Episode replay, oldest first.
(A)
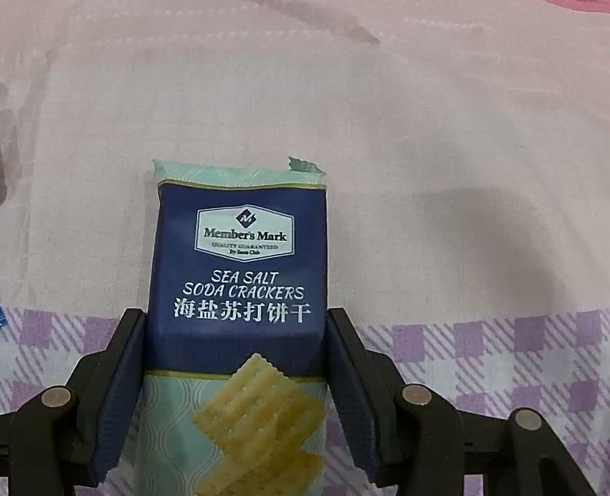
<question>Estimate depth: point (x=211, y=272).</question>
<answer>~4 inches</answer>
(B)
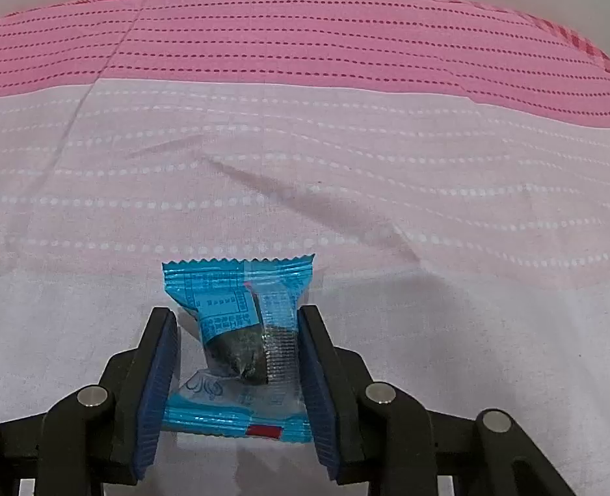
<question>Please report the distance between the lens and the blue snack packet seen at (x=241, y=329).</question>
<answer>~4 inches</answer>
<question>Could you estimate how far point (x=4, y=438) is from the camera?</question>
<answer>~2 inches</answer>
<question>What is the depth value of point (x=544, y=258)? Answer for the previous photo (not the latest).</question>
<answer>~6 inches</answer>
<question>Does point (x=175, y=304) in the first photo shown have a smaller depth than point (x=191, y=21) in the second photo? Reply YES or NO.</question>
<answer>YES</answer>
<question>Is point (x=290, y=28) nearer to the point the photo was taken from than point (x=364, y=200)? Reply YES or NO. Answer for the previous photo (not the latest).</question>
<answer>NO</answer>
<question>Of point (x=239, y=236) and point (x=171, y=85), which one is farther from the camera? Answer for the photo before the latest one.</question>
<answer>Point (x=171, y=85)</answer>
